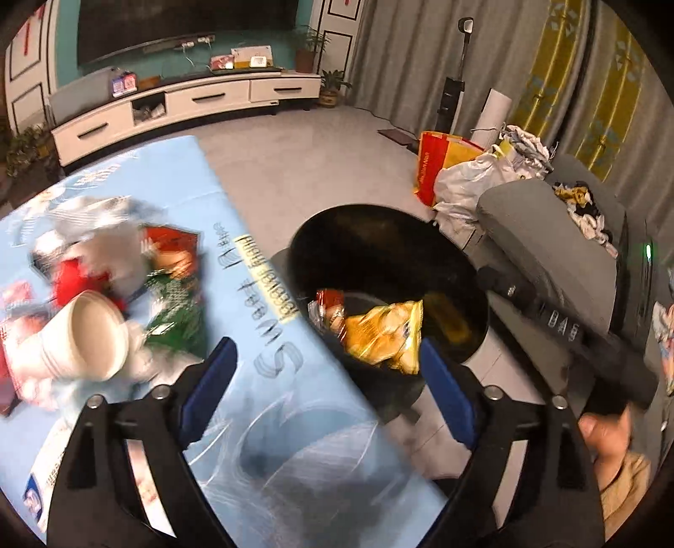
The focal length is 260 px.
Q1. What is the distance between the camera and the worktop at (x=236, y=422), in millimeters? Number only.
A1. 149

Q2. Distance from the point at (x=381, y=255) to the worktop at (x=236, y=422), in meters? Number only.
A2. 0.282

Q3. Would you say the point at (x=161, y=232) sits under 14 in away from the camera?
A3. yep

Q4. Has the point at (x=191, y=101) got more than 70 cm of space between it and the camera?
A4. yep

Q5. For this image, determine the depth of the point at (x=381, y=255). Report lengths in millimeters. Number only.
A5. 359

